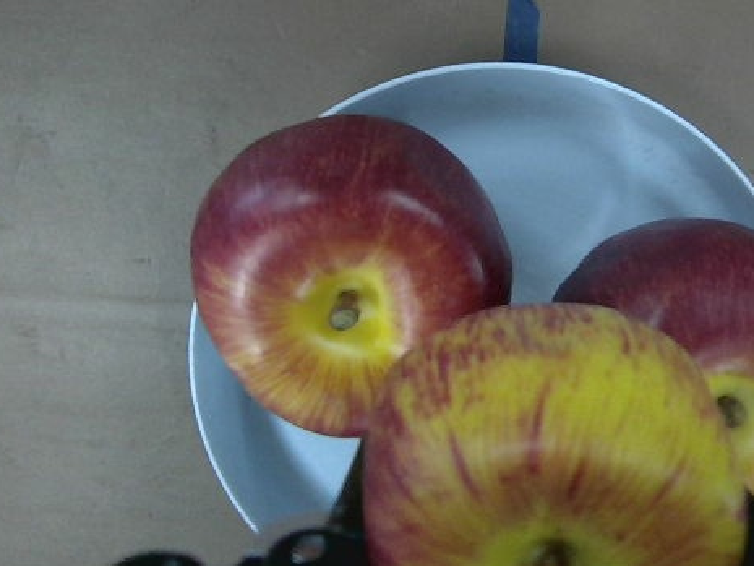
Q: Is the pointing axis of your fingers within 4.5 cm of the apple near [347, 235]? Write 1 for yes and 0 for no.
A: 0
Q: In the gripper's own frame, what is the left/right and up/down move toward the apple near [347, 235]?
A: 3.9 cm left, 4.9 cm up
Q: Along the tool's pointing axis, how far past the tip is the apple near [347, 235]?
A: 0.5 cm
